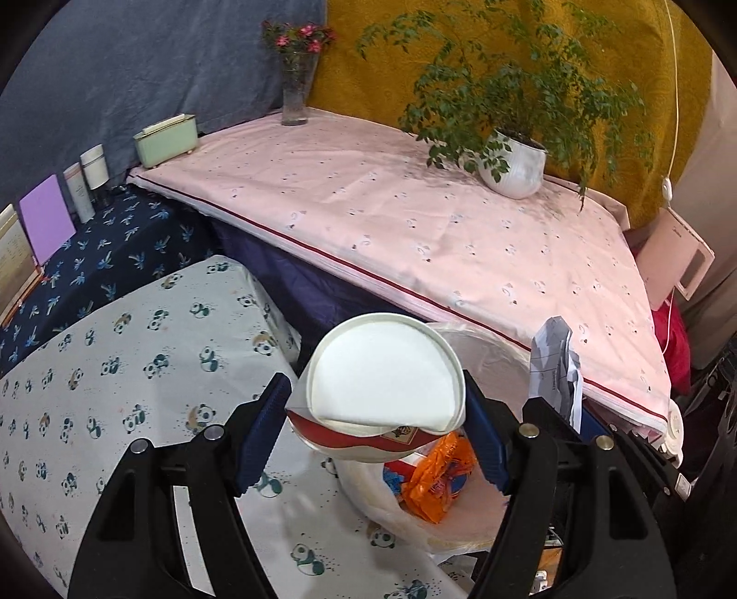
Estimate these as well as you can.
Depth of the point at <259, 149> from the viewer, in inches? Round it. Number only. 25
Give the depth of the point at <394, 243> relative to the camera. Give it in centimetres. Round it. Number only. 37
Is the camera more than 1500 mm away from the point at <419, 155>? no
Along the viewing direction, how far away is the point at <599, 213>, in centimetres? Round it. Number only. 59
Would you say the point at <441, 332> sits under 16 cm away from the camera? no
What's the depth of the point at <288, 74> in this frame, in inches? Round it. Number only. 28
